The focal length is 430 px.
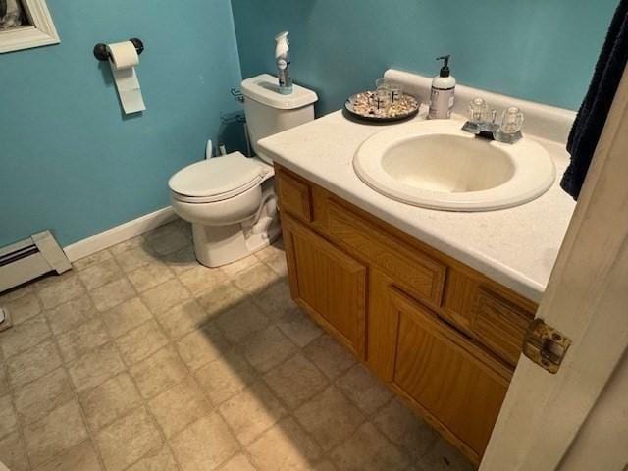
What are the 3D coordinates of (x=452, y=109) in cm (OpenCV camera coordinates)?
(44, -40, 134)

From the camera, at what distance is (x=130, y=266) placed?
7.00ft

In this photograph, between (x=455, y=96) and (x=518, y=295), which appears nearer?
(x=518, y=295)

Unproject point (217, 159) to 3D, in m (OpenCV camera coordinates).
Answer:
(-0.47, -0.37, 2.06)

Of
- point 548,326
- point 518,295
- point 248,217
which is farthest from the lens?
point 248,217

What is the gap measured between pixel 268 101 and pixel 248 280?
82 cm

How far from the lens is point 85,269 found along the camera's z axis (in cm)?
214

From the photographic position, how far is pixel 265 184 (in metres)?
2.10

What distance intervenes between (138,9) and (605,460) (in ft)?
7.29

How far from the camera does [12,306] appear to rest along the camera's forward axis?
1943 mm

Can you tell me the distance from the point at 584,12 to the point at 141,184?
2013mm

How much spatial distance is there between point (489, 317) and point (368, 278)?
365 mm

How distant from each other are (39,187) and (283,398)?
1474mm

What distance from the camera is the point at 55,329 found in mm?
1816

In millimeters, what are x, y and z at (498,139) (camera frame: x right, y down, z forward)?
(498, -257, 1146)

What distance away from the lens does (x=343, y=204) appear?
3.65 ft

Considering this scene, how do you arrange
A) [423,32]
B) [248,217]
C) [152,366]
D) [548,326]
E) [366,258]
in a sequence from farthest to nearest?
1. [248,217]
2. [152,366]
3. [423,32]
4. [366,258]
5. [548,326]

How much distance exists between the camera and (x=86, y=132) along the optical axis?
1.99 m

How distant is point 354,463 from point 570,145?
112 cm

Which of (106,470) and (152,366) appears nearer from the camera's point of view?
(106,470)

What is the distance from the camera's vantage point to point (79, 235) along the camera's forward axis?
217 cm

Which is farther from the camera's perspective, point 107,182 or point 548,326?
point 107,182

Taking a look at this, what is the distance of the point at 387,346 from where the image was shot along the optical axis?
1249 millimetres
